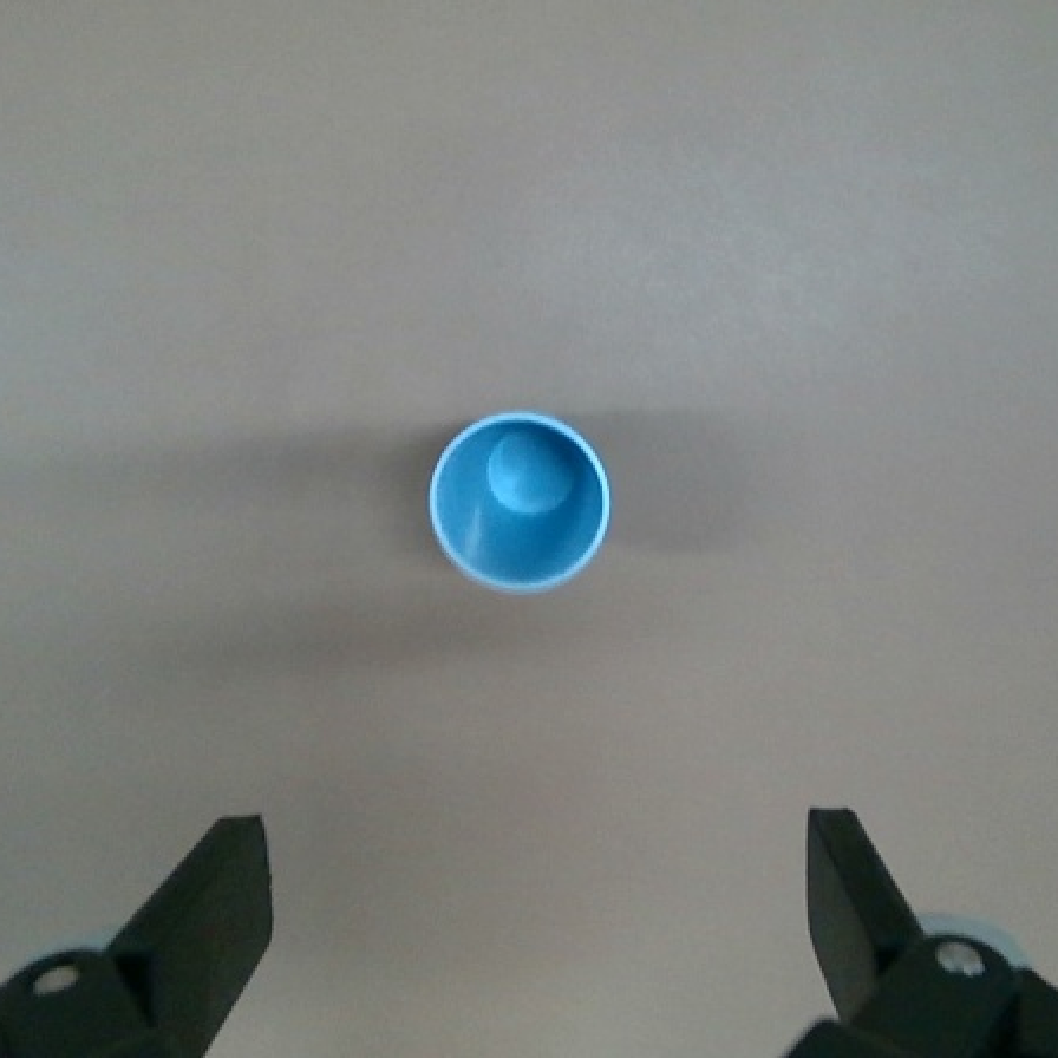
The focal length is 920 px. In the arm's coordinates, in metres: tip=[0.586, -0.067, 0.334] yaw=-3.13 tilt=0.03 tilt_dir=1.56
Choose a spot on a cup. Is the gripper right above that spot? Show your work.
Cup: pixel (523, 501)
Where the gripper would land: (571, 533)
Error right in the picture ~ -0.027 m
Error up in the picture ~ 0.009 m
Picture right, in the arm's axes = (cos(yaw), sin(yaw)) = (cos(-3.13), sin(-3.13)) = (-1.000, -0.012)
Picture up, in the arm's axes = (-sin(yaw), cos(yaw)) = (0.012, -1.000)
Move = error right * picture right + error up * picture up = -0.027 * (-1.000, -0.012) + 0.009 * (0.012, -1.000) = (0.027, -0.009) m
Target = tip + move = (0.586, -0.067) + (0.027, -0.009) = (0.613, -0.076) m
Length of the move = sqrt(0.027**2 + (-0.009)**2) = 0.028 m
Lined up (within 0.02 m)? 0.028 >= 0.02, so no
